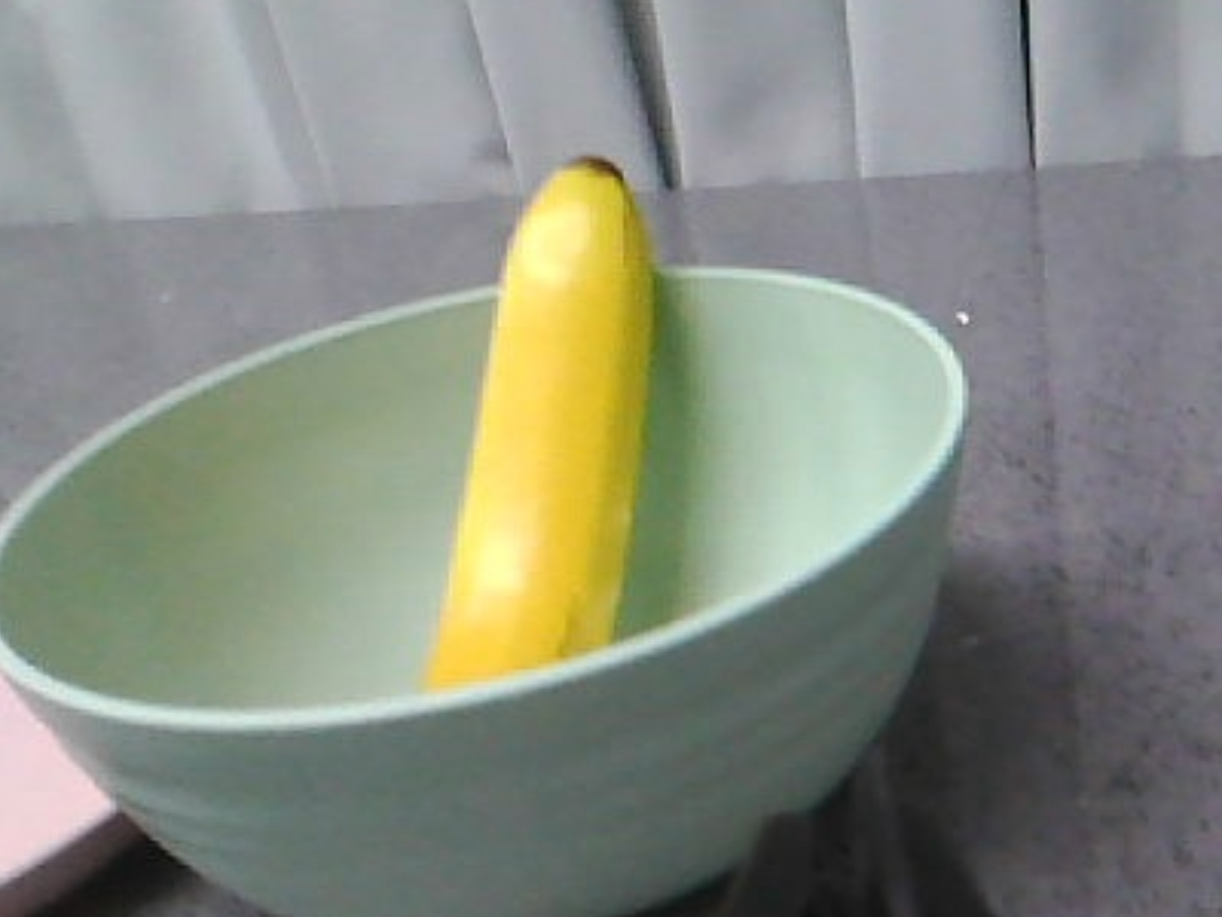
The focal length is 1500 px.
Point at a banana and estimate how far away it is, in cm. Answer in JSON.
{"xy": [551, 472], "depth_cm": 34.7}
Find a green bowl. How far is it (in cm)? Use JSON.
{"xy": [621, 762], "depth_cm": 24.5}
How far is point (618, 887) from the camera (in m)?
0.270
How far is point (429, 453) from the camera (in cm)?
40.1
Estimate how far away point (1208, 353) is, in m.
0.540
